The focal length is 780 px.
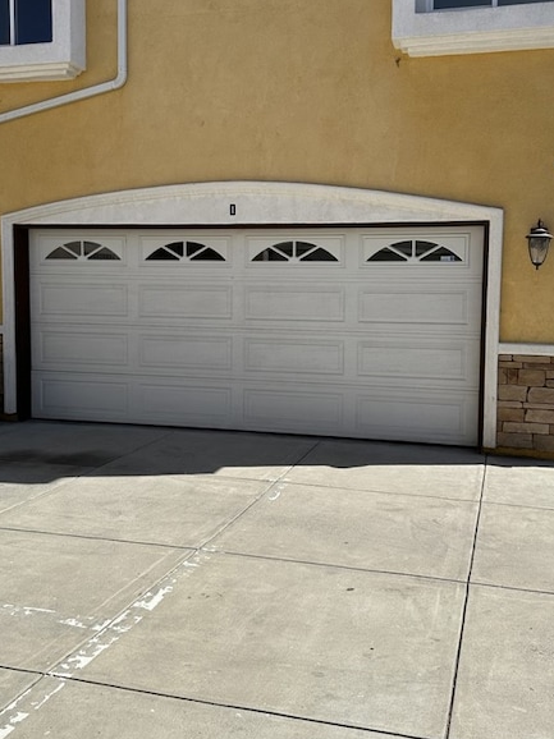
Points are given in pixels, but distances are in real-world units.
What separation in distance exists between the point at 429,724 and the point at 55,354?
23.4 feet

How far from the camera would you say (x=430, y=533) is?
5.58 m

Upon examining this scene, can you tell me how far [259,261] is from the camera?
337 inches

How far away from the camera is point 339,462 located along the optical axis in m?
7.53

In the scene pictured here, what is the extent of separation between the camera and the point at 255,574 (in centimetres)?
483

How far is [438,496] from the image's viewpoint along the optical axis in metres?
6.47

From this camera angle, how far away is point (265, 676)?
3651 mm

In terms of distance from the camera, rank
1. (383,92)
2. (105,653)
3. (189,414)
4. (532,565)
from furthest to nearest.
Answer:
(189,414) > (383,92) > (532,565) > (105,653)

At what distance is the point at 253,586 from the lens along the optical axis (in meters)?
4.66

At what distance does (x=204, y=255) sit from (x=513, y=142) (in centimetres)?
350

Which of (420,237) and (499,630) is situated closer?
(499,630)

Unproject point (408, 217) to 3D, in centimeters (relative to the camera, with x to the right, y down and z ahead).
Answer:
(132, -152, 777)

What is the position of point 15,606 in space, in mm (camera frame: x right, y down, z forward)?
(-1436, 1304, 4395)

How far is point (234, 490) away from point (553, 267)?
364 centimetres

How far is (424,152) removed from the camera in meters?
7.58

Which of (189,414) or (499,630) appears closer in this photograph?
(499,630)

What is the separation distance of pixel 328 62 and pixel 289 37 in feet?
1.61

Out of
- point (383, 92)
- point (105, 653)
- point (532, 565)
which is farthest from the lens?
point (383, 92)

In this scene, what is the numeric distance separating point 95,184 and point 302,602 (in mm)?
5829

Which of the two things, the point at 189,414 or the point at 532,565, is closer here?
the point at 532,565

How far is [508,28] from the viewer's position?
702cm

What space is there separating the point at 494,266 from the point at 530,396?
51.6 inches

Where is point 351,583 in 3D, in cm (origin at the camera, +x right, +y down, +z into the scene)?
(44, 127, 471)
